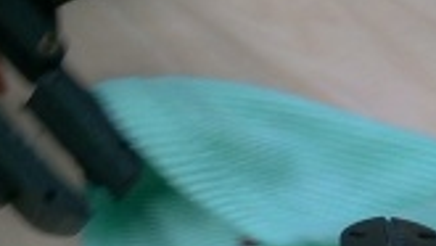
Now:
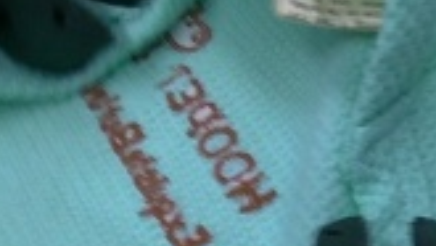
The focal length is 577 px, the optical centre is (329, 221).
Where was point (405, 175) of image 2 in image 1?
out of view
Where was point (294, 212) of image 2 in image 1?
out of view
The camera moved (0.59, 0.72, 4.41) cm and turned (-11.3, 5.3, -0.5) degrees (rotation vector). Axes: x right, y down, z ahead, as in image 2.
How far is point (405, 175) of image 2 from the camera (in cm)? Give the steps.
Match in image 1: out of view, so can't triangulate
Depth ≈ 10.6 cm
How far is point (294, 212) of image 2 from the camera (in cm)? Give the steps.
Match in image 1: out of view, so can't triangulate
Depth ≈ 10.2 cm
